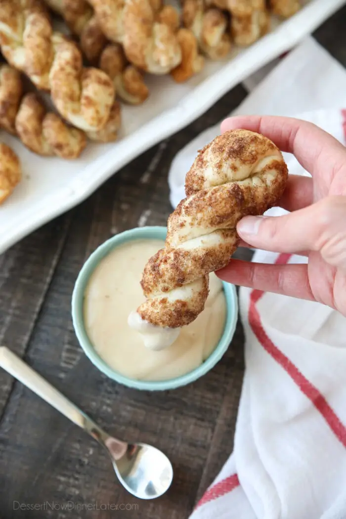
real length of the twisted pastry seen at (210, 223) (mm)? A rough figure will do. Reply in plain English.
About 107 millimeters.

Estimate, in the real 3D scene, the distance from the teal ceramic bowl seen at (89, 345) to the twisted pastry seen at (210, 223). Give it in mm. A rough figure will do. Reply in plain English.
My estimate is 106 millimeters.

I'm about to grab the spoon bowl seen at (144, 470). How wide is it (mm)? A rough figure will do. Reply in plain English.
The spoon bowl seen at (144, 470): about 29 millimeters.

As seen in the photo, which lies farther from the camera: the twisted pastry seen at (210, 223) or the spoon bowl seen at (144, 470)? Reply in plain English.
Looks like the spoon bowl.

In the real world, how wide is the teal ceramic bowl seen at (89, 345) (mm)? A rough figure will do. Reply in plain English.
Approximately 91 millimeters.

